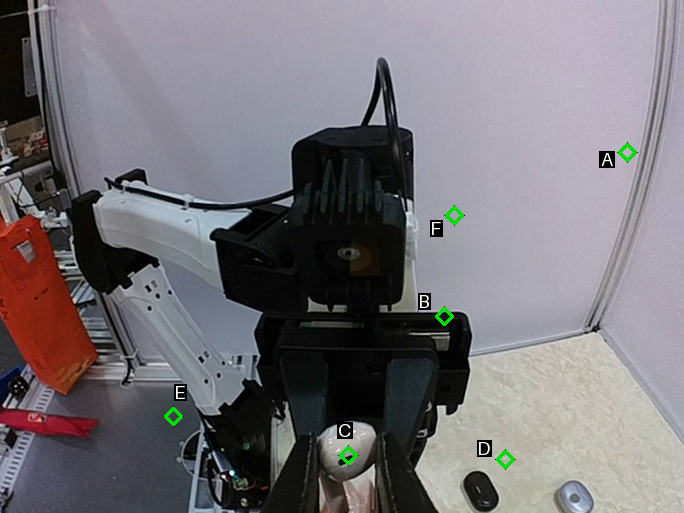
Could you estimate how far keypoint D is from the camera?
0.505m
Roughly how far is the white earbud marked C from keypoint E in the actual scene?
0.613m
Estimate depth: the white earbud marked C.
0.089m
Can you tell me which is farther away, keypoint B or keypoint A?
Keypoint A
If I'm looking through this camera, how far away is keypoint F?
0.608m
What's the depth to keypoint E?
0.581m
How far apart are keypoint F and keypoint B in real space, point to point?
0.463m
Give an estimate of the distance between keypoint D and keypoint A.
0.595m
